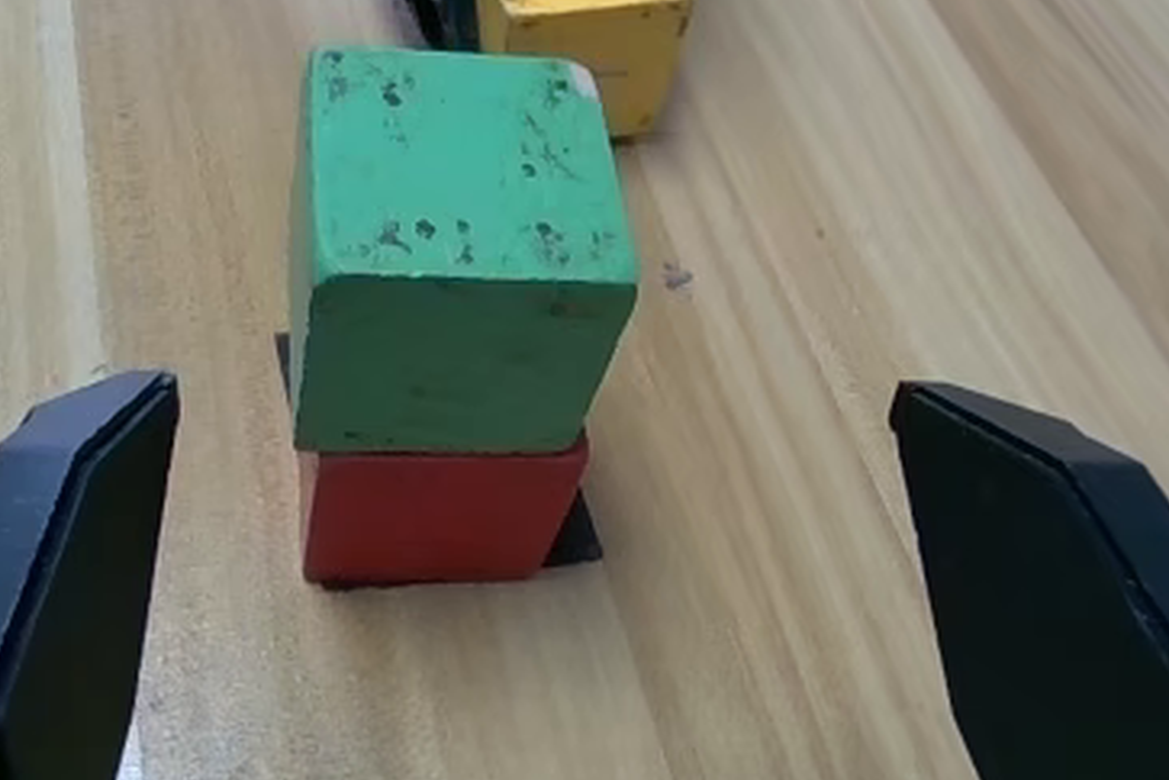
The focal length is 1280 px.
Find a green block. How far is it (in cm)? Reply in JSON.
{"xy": [465, 249], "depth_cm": 15.2}
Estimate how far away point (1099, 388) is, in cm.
26.4
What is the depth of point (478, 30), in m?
0.266
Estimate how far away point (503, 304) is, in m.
0.155
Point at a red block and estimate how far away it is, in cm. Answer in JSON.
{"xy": [442, 517], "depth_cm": 19.7}
